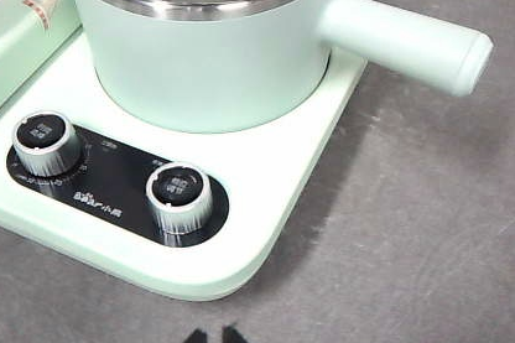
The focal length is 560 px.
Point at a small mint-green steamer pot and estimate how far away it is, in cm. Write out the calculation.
Pixel: (222, 61)
Endpoints: (83, 25), (458, 25)
Apparent span = 458 - 83 = 375 px
True span ≈ 19.4 cm
Depth = focal length · true span / apparent span = 560 · 19.4 / 375 = 29.0 cm
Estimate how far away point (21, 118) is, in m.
0.310
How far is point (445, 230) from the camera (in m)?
0.348
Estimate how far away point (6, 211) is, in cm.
30.3
